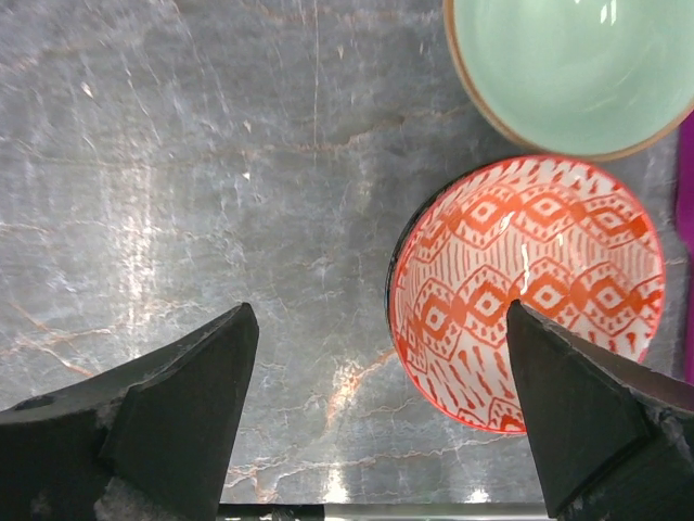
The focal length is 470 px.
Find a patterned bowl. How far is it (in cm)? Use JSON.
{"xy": [532, 232], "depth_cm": 20.4}
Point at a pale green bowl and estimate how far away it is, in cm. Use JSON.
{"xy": [588, 73], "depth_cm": 21.1}
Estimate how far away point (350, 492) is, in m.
0.285
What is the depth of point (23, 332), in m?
0.236
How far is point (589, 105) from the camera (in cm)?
20.5
